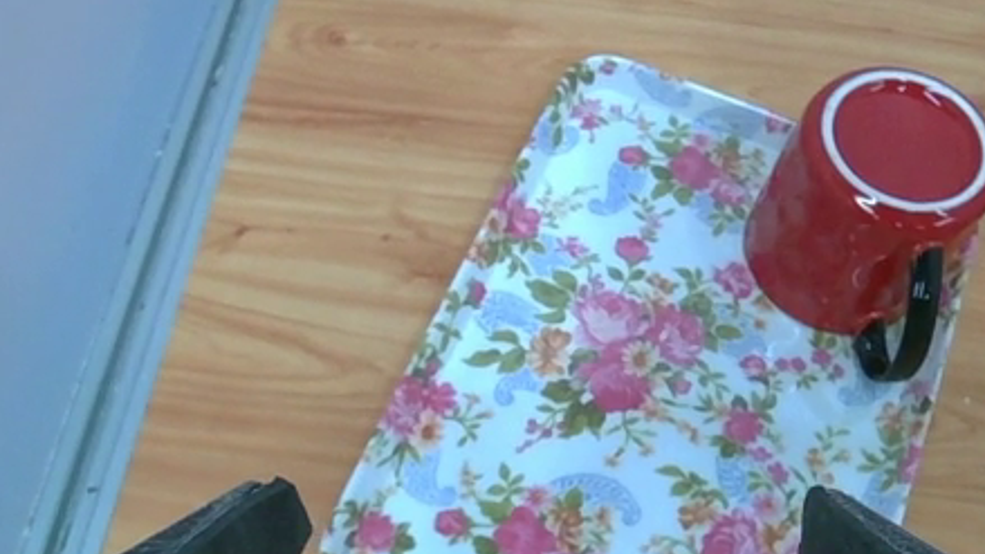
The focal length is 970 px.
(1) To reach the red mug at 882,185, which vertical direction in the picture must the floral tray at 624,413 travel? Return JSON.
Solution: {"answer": "up"}
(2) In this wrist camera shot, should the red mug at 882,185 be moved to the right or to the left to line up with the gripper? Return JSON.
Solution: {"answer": "left"}
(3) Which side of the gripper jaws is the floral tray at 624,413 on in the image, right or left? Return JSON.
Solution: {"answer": "right"}
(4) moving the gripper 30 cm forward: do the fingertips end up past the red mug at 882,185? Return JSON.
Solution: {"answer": true}
